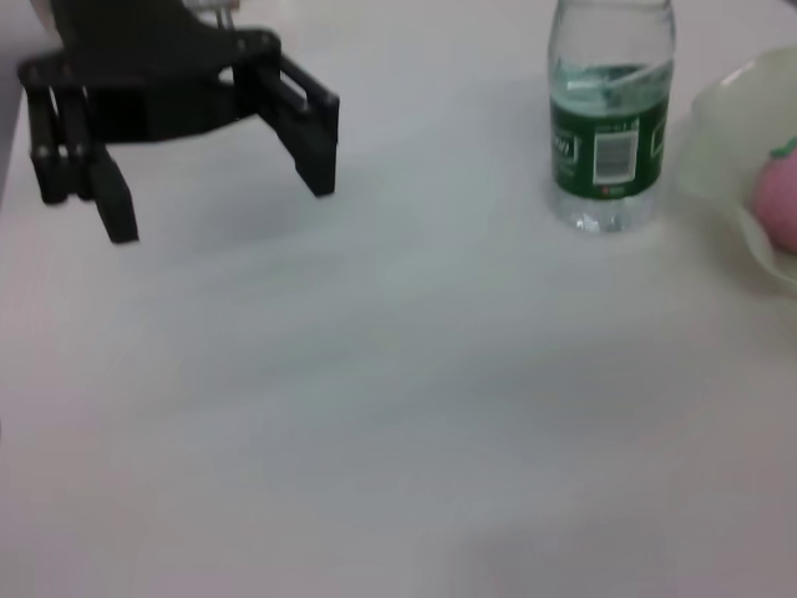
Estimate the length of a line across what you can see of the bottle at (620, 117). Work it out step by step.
Physical size ≈ 5.6 cm
Edges: (551, 117), (666, 117)
Size in pixels = 666 - 551 = 115 px
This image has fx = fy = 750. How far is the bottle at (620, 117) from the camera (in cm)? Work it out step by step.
Depth = focal length * physical size / size in pixels = 750 * 5.6 / 115 = 36.5 cm
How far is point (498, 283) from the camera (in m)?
0.414
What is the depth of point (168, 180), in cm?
53.0
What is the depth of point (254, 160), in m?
0.531
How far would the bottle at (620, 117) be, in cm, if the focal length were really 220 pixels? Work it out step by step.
Depth = focal length * physical size / size in pixels = 220 * 5.6 / 115 = 10.7 cm
